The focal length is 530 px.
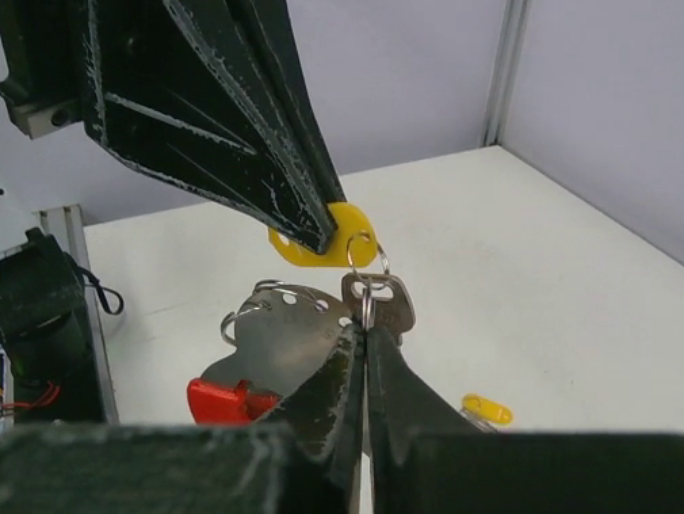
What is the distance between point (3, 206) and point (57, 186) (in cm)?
34.3

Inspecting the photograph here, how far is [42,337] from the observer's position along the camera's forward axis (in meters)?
0.465

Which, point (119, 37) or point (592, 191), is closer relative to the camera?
point (119, 37)

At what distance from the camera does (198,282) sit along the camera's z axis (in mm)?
631

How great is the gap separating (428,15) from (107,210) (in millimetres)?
569

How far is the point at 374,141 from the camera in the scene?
915 mm

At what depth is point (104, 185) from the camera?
76.6 centimetres

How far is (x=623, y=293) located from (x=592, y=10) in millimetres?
422

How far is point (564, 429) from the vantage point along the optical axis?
1.547ft

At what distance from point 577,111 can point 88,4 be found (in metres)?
0.822

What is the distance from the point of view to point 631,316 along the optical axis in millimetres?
598

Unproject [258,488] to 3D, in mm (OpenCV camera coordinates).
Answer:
(-5, 14, 31)

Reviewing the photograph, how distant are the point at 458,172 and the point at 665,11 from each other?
0.353m

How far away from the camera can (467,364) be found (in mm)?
534

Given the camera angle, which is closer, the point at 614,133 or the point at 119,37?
the point at 119,37

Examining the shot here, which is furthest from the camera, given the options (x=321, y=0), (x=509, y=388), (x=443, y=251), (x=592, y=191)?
(x=592, y=191)

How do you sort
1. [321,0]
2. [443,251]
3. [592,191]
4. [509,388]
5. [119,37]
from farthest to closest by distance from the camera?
[592,191] > [321,0] > [443,251] > [509,388] > [119,37]

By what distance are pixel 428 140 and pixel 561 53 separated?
260mm

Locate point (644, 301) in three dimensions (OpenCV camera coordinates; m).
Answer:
(0.369, 0.054, 0.618)

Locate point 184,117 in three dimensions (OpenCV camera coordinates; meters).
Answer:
(-0.047, -0.042, 0.161)

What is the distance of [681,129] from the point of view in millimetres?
669

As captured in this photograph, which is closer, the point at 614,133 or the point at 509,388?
the point at 509,388

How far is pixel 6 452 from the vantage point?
3.4 cm
